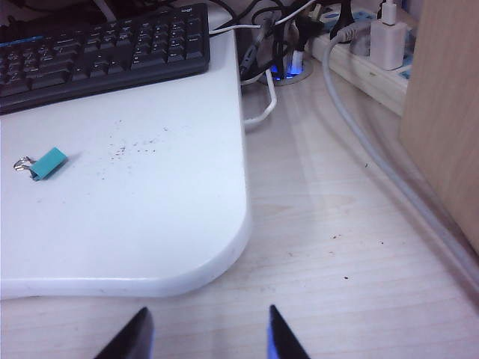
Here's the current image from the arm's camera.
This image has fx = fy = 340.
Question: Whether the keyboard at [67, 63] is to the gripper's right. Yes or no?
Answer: No

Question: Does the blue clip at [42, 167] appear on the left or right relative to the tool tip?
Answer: Left

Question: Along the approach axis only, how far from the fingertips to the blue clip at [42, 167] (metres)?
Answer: About 0.157 metres

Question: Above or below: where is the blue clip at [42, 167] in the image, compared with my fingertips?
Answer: Above

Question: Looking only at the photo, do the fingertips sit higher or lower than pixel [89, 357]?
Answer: Higher

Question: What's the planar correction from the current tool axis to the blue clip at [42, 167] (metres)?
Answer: Left 0.145 metres and down 0.045 metres

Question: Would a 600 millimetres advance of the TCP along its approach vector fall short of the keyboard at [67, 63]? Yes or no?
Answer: No

